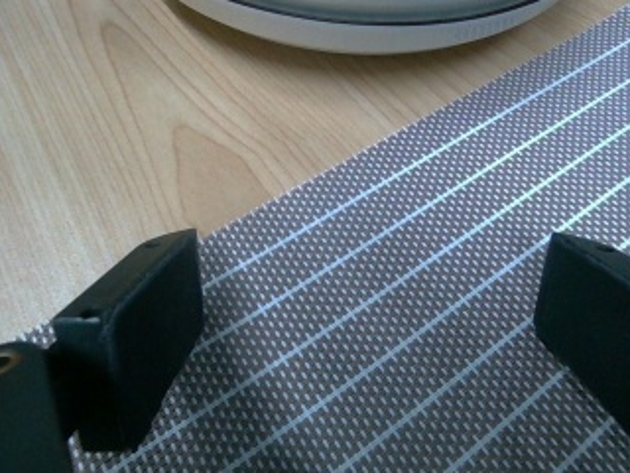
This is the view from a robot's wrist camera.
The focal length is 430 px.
The mat at pixel (x=422, y=259) or point (x=619, y=324): which one is farther away from the camera?
the mat at pixel (x=422, y=259)
Tell me how far it is between the mat at pixel (x=422, y=259) and point (x=487, y=34). Roughly is fine.
7 centimetres
Camera distance of point (x=186, y=225)? Roughly is fine.
11 centimetres
camera to point (x=487, y=34) distance pls
Roughly is fine.
12 centimetres
Quick one: depth of point (x=201, y=148)? Roughly is fine.
13 centimetres
